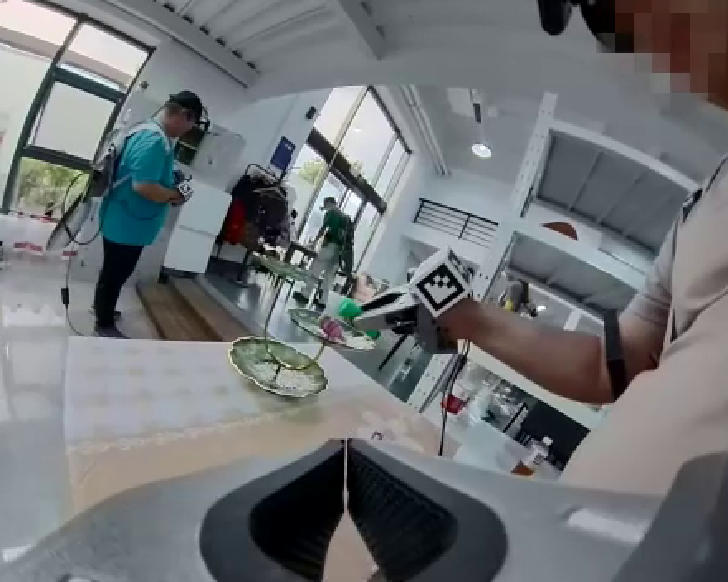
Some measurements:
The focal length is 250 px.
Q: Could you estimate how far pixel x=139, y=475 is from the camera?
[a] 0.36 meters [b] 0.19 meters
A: [b]
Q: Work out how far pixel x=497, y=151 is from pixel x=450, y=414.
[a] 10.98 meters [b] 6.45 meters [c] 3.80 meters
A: [b]
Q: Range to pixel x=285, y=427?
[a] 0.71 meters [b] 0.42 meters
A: [b]
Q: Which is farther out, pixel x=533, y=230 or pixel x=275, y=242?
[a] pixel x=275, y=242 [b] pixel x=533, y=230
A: [a]
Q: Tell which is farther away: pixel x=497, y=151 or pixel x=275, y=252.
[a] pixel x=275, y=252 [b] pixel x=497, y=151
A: [b]
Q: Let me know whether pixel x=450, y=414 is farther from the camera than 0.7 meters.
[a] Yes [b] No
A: [a]
